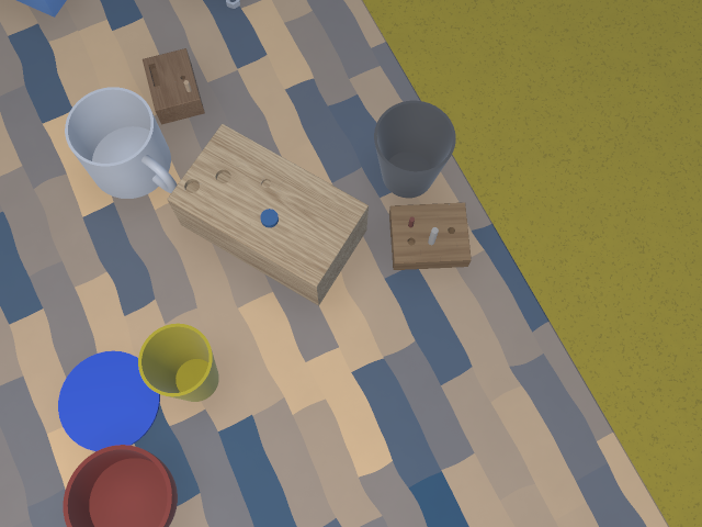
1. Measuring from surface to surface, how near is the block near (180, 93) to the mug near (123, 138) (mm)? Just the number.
11
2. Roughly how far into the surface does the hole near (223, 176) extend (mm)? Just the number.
7
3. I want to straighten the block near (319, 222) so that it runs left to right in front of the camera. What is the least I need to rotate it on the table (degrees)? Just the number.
31
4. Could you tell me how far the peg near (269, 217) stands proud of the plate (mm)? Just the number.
7
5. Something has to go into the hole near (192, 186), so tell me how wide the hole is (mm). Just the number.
15
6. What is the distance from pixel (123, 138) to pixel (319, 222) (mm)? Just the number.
267
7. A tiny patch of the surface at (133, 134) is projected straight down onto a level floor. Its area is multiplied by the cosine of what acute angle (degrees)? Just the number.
0
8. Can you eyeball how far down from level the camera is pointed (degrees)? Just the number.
72
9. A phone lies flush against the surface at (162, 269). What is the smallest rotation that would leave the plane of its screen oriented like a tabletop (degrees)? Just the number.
0
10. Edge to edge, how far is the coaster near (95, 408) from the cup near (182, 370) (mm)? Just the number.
15
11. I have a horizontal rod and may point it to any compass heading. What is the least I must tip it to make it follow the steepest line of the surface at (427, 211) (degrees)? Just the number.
0
